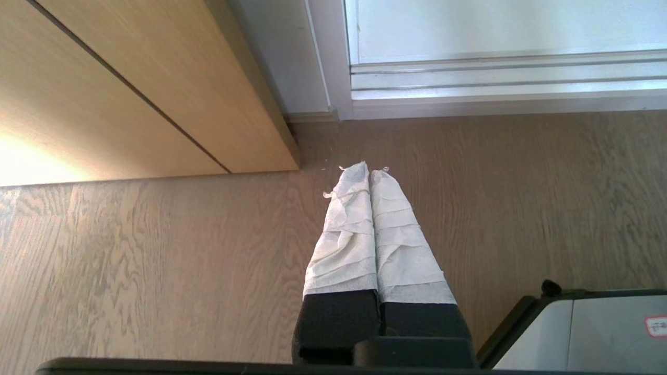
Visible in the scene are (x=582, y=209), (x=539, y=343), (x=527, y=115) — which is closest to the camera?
(x=539, y=343)

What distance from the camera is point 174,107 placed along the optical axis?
0.504 metres

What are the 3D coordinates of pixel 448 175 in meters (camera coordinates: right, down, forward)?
(0.256, -0.027, 0.754)

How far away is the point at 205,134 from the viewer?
1.936 ft

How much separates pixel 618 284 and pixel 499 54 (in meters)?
0.530

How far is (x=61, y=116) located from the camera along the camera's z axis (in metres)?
0.524

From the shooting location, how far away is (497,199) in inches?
28.69

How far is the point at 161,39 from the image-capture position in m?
0.374

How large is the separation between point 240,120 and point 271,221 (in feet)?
0.922

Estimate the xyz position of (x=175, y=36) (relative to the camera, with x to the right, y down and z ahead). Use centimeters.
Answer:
(-17.0, -16.3, 36.9)

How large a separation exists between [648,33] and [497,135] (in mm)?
374

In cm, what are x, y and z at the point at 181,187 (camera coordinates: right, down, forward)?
(-35.8, 0.1, 80.2)

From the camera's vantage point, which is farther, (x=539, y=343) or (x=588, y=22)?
(x=588, y=22)

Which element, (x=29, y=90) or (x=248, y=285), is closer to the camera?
(x=29, y=90)

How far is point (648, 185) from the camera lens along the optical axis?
712 millimetres

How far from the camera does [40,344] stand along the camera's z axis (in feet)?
2.381

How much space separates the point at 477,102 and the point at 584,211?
0.319 meters

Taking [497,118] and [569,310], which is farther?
[497,118]

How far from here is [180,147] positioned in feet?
2.098

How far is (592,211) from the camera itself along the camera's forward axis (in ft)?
2.311

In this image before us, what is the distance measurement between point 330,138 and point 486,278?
45.5cm

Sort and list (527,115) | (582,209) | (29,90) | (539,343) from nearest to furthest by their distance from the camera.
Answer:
1. (539,343)
2. (29,90)
3. (582,209)
4. (527,115)

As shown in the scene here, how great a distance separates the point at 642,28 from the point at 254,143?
0.862m
